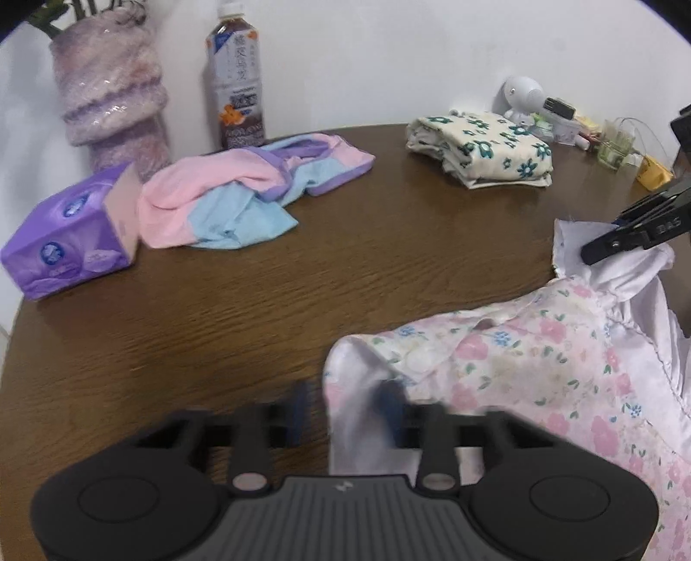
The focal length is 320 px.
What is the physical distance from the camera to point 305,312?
8.12 inches

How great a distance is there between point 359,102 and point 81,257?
443 millimetres

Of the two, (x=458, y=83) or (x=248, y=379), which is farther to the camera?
(x=458, y=83)

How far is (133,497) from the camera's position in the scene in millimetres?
46

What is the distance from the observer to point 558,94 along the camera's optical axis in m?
0.50

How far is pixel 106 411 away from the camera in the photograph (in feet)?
0.50

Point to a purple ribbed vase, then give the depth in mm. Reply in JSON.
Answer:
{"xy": [112, 99], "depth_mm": 203}

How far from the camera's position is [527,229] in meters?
0.28

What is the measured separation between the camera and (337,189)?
30.6 centimetres

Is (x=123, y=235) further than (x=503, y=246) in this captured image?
No

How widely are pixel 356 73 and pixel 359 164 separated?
0.701ft

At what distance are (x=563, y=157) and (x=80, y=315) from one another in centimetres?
76.6

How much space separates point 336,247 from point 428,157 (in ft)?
0.75

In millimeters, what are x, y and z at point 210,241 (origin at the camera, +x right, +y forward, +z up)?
(-110, 242, 59)

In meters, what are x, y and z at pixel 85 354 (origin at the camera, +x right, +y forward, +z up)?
(-0.189, 0.176, -0.031)

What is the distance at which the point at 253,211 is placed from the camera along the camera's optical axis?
0.26 meters

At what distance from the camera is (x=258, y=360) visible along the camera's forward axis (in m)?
0.18

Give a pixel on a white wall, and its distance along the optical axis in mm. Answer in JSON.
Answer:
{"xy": [389, 52], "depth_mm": 375}

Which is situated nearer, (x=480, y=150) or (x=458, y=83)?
(x=480, y=150)
